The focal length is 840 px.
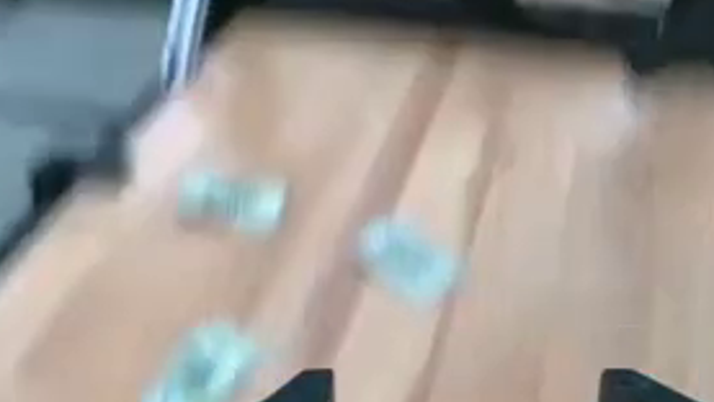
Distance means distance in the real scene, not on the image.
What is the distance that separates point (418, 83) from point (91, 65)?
208.9cm

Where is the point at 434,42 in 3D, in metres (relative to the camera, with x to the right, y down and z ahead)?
(0.059, -0.119, 0.642)

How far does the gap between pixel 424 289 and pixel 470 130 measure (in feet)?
0.51

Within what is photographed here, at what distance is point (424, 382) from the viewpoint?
1.195 feet

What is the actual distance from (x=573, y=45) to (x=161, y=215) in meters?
0.33

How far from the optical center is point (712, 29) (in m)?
0.28

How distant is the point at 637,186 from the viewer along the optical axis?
48.0 cm

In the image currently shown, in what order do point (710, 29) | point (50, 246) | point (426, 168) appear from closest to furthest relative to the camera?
point (710, 29) < point (50, 246) < point (426, 168)

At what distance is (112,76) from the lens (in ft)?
7.99

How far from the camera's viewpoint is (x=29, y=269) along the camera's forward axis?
43.6 cm

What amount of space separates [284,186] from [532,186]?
0.469 ft

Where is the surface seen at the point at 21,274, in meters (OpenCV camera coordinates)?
(-0.172, 0.038, 0.432)

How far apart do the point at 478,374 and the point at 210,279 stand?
0.477ft

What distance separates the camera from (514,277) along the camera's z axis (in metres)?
0.42

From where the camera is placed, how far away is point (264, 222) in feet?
1.51

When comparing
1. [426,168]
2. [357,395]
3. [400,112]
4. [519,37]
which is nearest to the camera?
[357,395]

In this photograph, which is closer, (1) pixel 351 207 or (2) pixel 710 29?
(2) pixel 710 29

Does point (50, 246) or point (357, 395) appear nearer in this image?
point (357, 395)

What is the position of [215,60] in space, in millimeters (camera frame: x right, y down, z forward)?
(-104, -102, 626)

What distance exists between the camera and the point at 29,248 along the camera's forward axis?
45.0cm

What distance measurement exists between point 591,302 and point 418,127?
18.4 cm

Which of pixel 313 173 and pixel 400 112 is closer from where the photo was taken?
pixel 313 173

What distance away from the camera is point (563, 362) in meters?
0.37
